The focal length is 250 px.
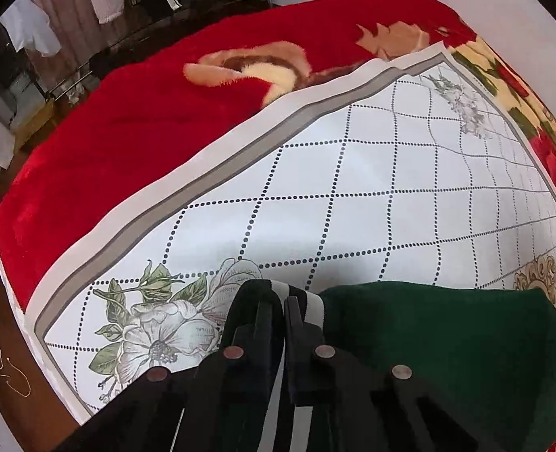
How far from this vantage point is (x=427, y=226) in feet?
0.673

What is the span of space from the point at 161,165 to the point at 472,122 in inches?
17.35

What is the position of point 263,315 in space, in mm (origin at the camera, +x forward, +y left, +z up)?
(101, 6, -39)

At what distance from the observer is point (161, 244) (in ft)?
0.604

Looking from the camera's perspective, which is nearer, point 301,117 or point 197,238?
point 197,238

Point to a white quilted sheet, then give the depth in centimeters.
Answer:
(355, 207), 20.6 centimeters

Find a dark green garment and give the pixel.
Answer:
(436, 336)

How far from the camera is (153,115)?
22.5 cm

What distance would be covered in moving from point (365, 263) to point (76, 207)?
0.914 feet

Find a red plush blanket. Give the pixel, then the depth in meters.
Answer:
[133, 146], 0.213 meters

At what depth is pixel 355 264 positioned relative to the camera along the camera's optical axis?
0.188 m

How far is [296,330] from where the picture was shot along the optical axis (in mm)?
91

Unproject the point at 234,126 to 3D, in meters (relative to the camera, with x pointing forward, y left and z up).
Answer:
(0.227, 0.042, 0.099)

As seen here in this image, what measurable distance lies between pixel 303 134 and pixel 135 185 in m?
0.168

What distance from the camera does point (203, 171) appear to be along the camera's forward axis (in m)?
0.209

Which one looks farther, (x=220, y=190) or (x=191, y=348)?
(x=220, y=190)

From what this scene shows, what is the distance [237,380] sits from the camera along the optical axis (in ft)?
0.218

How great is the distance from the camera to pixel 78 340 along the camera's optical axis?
15.1 centimetres

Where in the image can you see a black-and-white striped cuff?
[314, 309]

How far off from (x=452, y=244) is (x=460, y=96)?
302 millimetres
